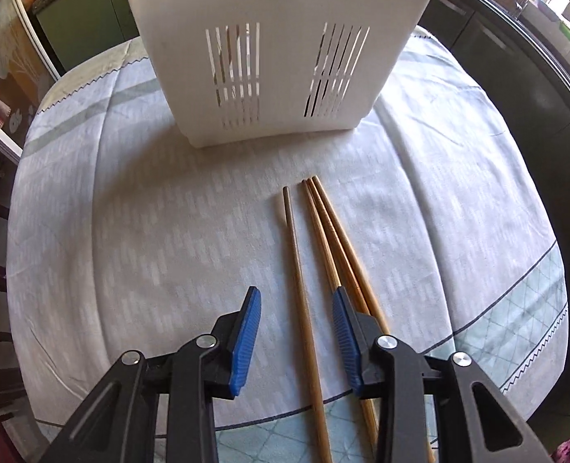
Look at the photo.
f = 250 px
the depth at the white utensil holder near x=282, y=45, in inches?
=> Its depth is about 3.8 inches.
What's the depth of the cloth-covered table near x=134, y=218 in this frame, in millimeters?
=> Close to 152 millimeters.
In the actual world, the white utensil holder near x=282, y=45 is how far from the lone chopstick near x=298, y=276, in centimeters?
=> Around 12.5 centimeters.
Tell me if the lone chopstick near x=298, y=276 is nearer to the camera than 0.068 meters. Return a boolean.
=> false
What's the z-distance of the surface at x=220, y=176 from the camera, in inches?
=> Depth: 6.5 inches.
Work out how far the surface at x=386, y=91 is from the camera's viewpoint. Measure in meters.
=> About 0.200 meters from the camera.
